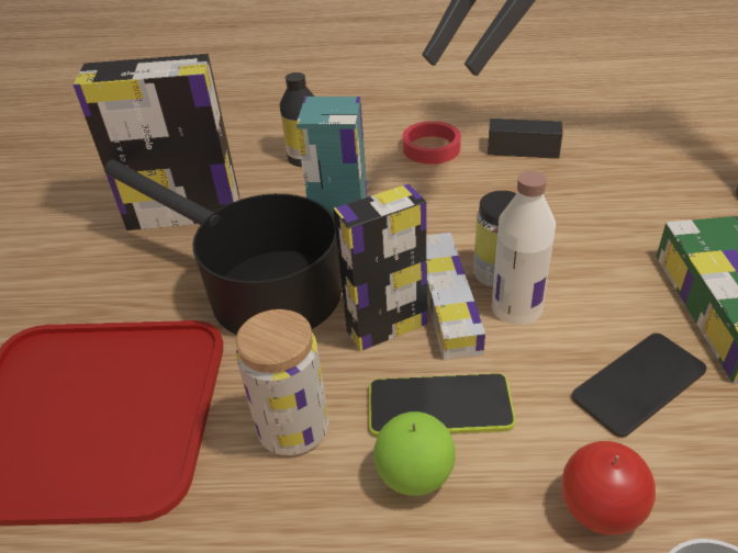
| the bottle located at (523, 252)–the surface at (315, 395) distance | 0.272 m |
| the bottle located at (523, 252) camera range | 0.743 m |
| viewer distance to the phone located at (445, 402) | 0.728 m |
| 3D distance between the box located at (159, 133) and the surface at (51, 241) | 0.240 m |
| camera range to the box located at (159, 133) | 0.903 m |
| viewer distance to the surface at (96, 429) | 0.737 m |
